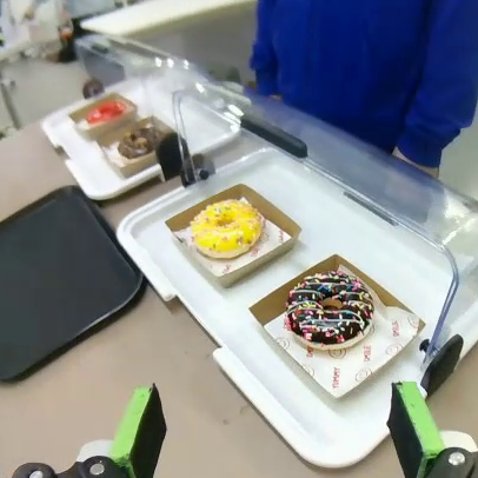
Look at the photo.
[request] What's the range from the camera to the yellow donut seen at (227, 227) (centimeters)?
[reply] Estimated at 52.9 cm.
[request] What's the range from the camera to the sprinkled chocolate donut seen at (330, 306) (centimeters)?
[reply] Estimated at 44.5 cm.
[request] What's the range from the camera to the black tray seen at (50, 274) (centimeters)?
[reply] Estimated at 53.8 cm.
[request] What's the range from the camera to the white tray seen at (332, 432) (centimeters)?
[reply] Estimated at 38.0 cm.
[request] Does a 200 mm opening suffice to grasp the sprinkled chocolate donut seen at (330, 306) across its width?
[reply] yes
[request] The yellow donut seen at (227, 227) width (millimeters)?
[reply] About 89 mm.
